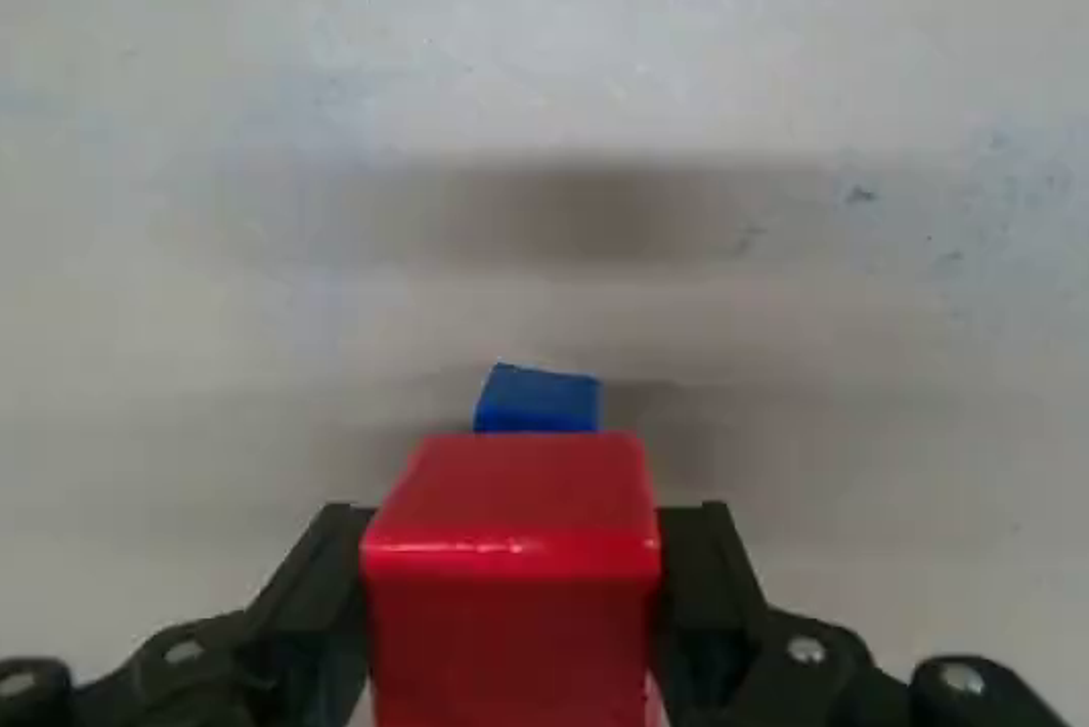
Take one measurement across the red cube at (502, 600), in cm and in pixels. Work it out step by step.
Real span ≈ 4.2 cm
Edges: (371, 600), (654, 600)
Apparent span = 654 − 371 = 283 px
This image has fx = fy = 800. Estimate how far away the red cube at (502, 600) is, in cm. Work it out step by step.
Distance = focal length × real span / apparent span = 800 × 4.2 / 283 = 11.9 cm
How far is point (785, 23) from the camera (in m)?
0.21
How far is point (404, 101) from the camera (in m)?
0.21
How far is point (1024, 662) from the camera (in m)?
0.24
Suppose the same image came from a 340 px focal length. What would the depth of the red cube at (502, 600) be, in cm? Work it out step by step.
Distance = focal length × real span / apparent span = 340 × 4.2 / 283 = 5.0 cm
